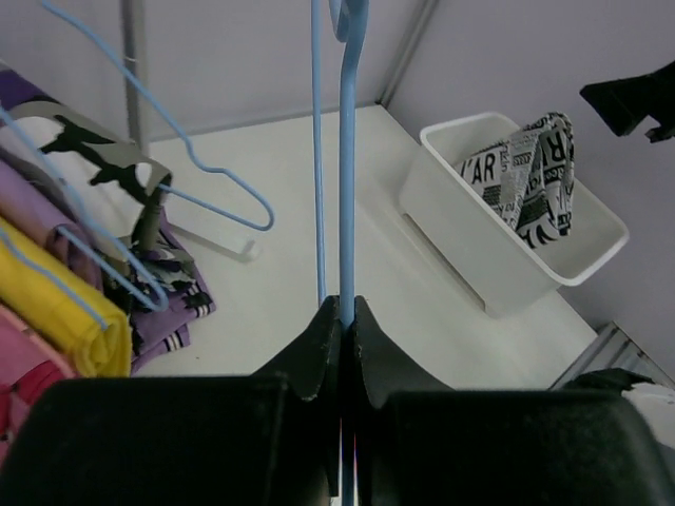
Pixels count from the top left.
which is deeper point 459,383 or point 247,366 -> point 459,383
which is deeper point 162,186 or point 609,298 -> point 609,298
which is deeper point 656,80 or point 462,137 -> point 462,137
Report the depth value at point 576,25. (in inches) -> approx. 27.8 inches
